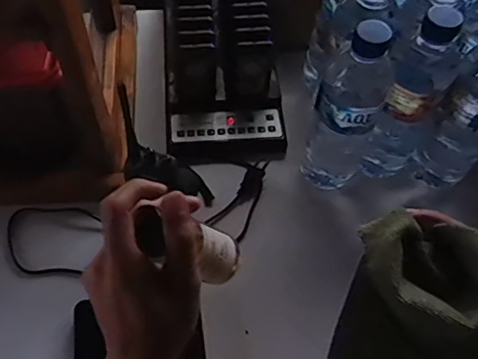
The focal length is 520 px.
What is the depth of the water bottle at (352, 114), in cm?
53.7
